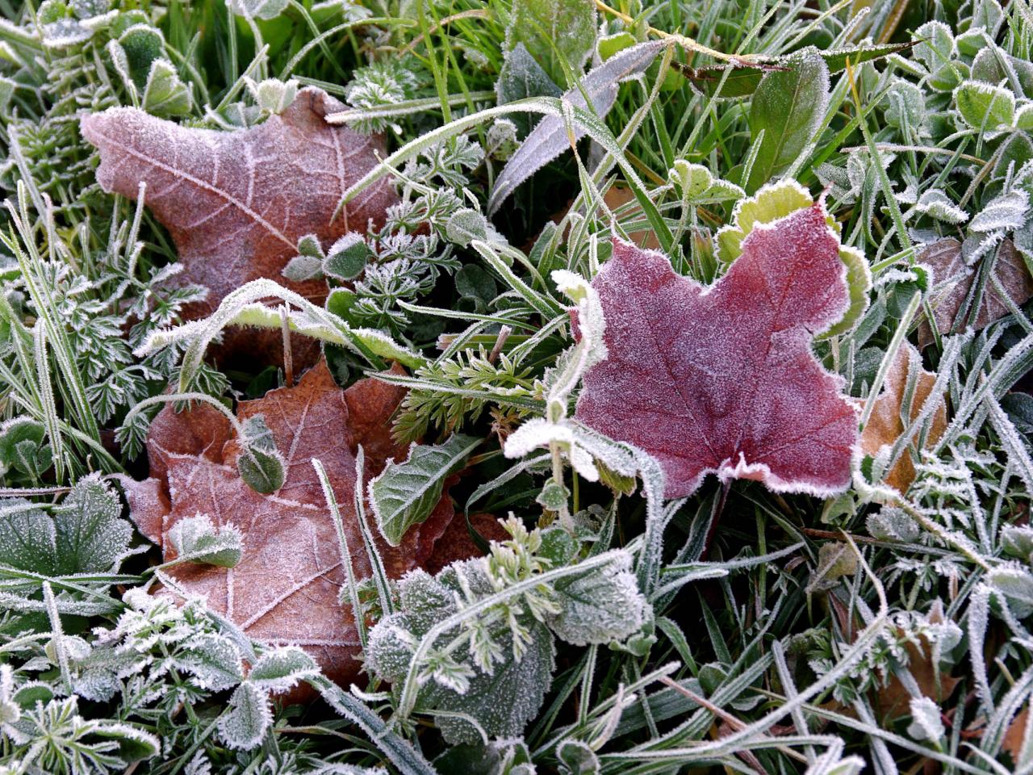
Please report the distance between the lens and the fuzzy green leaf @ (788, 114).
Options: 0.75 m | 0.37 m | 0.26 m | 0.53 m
0.37 m
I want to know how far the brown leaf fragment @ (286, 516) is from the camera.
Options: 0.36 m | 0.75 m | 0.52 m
0.36 m
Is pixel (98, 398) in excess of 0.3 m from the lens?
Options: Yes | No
Yes
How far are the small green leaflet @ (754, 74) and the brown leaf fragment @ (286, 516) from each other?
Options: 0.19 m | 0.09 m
0.19 m
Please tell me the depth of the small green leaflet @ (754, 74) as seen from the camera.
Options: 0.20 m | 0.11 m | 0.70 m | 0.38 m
0.38 m
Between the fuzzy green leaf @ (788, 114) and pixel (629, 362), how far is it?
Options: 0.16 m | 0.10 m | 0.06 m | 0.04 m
0.10 m
